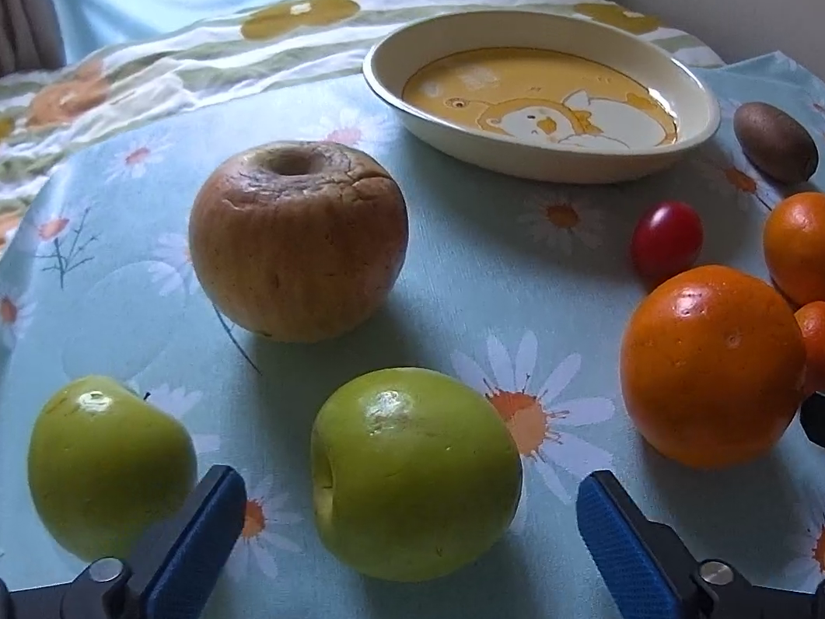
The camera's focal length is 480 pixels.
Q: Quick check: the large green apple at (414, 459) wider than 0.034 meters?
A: yes
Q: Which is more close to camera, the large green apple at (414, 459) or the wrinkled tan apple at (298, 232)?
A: The large green apple, it seems.
